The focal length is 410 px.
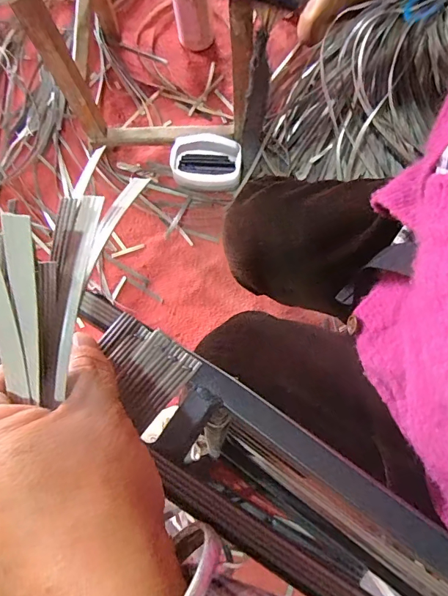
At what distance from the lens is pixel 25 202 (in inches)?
34.71

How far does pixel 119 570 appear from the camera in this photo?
0.107 metres

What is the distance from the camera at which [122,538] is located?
0.366 feet

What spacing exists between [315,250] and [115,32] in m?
0.861

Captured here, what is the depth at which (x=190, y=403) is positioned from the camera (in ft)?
0.609

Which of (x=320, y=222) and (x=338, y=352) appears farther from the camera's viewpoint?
(x=320, y=222)

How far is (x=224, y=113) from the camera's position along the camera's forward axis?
3.004 feet

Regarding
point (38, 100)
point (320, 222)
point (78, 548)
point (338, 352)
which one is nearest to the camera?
point (78, 548)

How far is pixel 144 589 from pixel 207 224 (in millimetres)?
794

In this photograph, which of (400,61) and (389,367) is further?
(400,61)

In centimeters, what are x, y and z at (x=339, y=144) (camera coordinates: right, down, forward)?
(23.5, -31.0, 81.8)

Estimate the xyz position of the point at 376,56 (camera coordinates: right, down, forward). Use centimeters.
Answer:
(30.5, -48.2, 80.7)

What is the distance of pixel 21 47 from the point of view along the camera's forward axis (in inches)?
39.07

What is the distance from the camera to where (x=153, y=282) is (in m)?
0.840

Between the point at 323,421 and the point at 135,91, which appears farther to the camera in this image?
the point at 135,91

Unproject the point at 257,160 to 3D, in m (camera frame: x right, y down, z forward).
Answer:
(0.072, -0.289, 0.857)

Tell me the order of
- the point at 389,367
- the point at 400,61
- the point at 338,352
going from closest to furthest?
the point at 389,367
the point at 338,352
the point at 400,61

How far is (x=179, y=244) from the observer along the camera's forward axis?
86.3cm

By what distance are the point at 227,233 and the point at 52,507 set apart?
0.392 metres

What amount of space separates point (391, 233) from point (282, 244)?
0.111 meters

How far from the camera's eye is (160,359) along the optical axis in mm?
191

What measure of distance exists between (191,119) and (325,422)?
0.782 meters

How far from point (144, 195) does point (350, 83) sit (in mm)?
482
